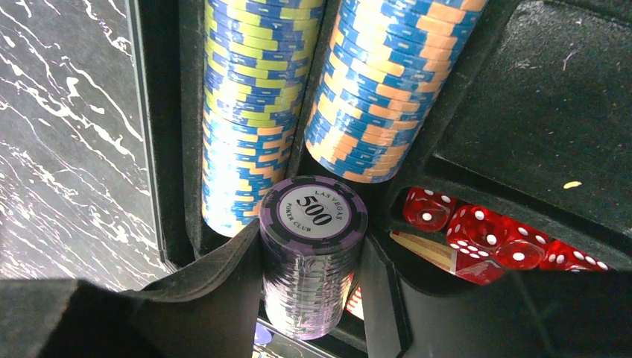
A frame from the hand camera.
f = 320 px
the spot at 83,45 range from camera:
187 mm
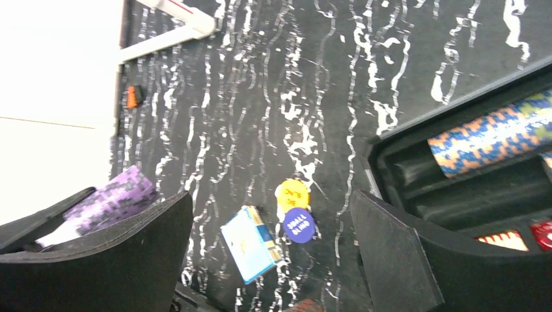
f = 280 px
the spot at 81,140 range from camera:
710 mm
